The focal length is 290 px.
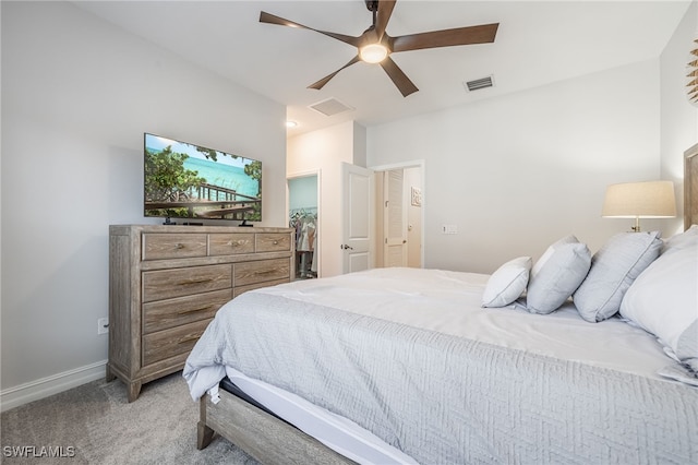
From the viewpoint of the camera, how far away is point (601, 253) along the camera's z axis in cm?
118

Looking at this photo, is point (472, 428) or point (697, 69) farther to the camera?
point (697, 69)

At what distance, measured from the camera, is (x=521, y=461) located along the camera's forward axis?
2.17 ft

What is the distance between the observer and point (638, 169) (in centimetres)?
265

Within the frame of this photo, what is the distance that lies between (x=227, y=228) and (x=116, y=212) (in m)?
0.82

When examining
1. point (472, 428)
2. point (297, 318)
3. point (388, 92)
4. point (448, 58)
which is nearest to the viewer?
point (472, 428)

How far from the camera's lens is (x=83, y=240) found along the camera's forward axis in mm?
2053

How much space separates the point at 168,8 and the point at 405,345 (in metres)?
2.69

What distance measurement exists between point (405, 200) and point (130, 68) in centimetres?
420

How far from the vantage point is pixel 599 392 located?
0.63 metres

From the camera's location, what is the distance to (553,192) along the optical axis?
3.01 meters

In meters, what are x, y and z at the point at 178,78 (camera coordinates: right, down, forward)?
(-1.53, -1.38, 2.61)

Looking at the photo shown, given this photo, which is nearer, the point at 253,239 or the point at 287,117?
the point at 253,239

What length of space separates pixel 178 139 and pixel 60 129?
0.78 metres

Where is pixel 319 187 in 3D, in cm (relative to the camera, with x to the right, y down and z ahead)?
(-44, -67, 429)

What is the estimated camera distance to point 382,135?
4227 mm

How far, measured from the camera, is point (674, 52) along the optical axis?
7.32 ft

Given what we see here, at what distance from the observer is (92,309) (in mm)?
2094

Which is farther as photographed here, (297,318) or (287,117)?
(287,117)

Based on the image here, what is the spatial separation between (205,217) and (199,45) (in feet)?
4.78

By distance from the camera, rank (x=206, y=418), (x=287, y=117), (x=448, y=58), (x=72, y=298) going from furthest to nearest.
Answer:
(x=287, y=117) > (x=448, y=58) > (x=72, y=298) > (x=206, y=418)

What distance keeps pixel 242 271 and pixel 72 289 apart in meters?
1.10

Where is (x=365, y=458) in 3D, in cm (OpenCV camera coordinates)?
(5, 72, 92)
